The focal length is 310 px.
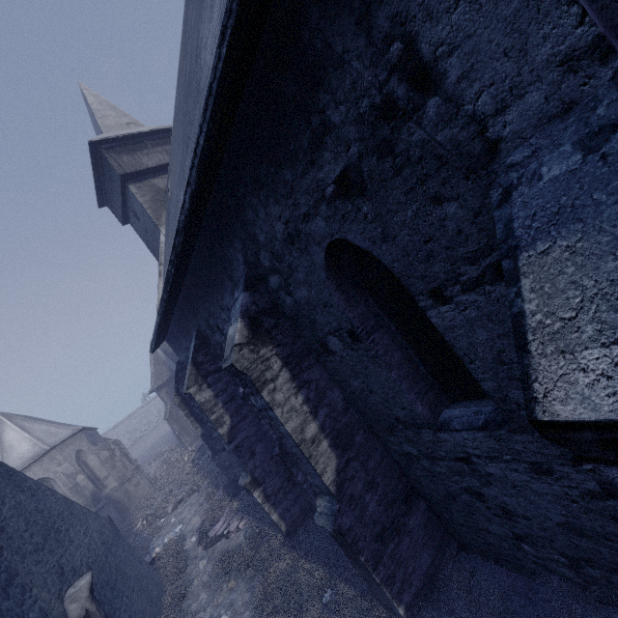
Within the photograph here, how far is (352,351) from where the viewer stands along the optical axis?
14.2ft

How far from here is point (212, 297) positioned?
6.75 meters

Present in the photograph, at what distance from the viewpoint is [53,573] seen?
622 cm

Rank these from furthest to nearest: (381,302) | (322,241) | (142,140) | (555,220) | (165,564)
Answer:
(142,140) → (165,564) → (381,302) → (322,241) → (555,220)

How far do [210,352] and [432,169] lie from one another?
761 cm

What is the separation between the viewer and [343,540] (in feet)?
15.1

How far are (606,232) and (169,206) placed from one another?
12188 millimetres

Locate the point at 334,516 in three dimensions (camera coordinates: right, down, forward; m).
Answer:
(0.37, 3.02, 4.51)

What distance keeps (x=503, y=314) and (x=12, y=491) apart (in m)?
10.2

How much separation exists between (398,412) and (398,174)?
3195mm

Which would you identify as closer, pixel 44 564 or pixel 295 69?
pixel 295 69

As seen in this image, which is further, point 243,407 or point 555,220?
point 243,407

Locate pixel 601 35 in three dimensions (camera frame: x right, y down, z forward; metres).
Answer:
(1.45, -1.35, 1.53)

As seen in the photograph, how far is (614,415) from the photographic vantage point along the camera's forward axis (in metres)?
1.21

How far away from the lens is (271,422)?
4.93 meters

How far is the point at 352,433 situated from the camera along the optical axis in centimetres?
506

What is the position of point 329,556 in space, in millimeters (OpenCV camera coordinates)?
(459, 5476, 6832)

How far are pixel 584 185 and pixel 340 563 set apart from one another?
24.1 feet

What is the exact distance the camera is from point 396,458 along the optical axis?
508cm

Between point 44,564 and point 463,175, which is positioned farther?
point 44,564

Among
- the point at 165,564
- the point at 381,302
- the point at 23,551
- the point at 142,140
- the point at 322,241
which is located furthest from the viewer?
the point at 142,140

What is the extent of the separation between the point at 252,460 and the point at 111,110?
17.3 metres

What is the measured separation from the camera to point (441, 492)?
15.5 ft
